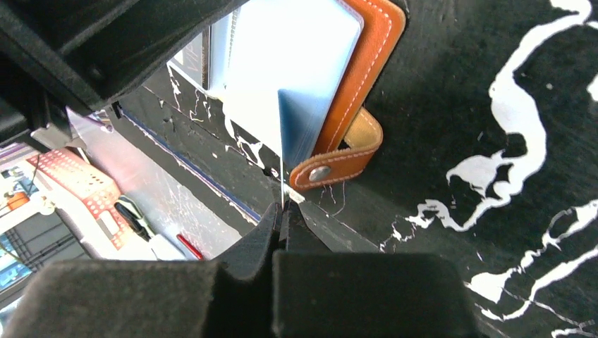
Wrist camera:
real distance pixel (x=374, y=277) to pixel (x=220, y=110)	200 mm
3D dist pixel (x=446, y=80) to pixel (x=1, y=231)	1561 mm
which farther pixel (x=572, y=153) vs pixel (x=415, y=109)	Pixel (x=415, y=109)
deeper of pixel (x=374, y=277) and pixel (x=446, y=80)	Pixel (x=446, y=80)
